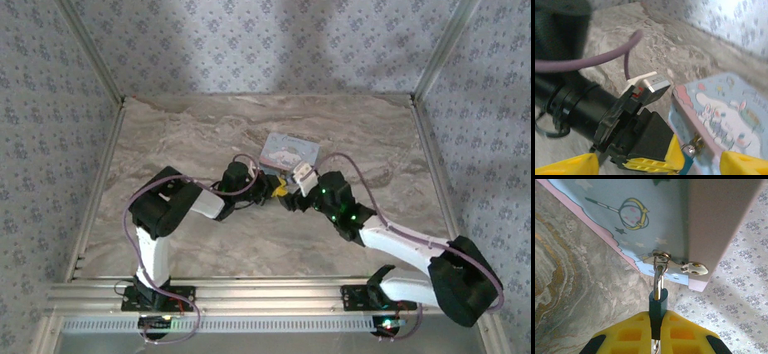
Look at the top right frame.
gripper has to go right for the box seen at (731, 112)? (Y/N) Y.
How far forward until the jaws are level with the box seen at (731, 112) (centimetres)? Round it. The forward distance from the fingertips along the gripper's pointing direction to the box seen at (731, 112) is 12 cm.
